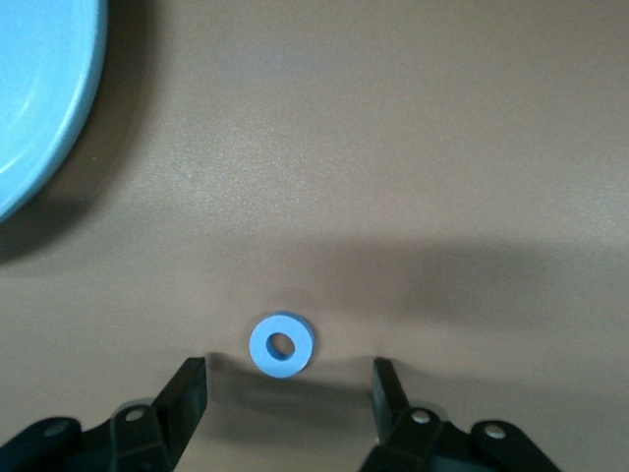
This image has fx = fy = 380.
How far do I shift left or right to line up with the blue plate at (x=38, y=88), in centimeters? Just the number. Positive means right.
-10.0
